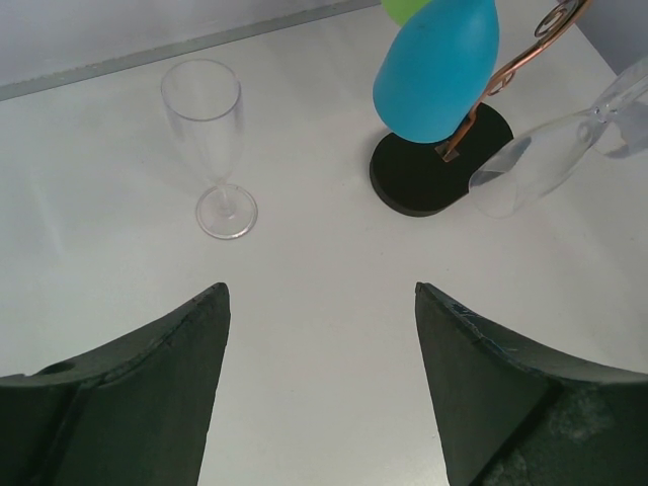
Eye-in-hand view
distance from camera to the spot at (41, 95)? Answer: 48.0 cm
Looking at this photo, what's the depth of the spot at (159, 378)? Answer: 8.7 cm
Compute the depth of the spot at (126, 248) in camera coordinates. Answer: 43.3 cm
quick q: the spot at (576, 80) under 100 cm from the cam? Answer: yes
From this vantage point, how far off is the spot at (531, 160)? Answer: 29.8 cm
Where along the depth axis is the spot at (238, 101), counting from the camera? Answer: 27.0 cm
